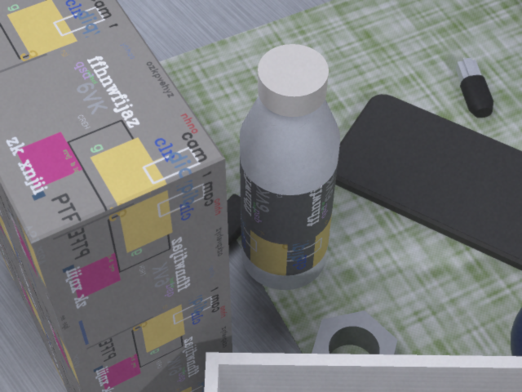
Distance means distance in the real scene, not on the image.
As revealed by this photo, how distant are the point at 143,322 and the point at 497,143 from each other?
29.5 centimetres

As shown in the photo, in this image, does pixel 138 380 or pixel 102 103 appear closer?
pixel 102 103

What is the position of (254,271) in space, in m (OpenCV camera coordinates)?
(-0.004, 0.040, 0.513)

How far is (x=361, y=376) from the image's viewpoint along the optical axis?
366 millimetres

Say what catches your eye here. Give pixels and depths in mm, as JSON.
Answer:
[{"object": "plug", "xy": [475, 88], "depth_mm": 582}]

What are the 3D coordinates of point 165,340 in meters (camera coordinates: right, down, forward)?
(-0.035, 0.054, 0.359)

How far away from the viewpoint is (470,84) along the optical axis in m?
0.584

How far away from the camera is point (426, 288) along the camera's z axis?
0.516m

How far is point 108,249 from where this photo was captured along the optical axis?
29.5cm

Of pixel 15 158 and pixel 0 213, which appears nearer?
pixel 15 158

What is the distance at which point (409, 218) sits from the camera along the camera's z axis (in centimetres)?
54.0

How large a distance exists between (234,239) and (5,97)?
0.240 metres

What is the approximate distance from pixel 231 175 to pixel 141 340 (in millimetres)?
221

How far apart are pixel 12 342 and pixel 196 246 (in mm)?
214

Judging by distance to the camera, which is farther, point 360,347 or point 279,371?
point 360,347

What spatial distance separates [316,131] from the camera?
42.4cm

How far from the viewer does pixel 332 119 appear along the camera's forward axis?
43.6cm

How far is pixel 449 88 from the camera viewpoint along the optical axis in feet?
1.965
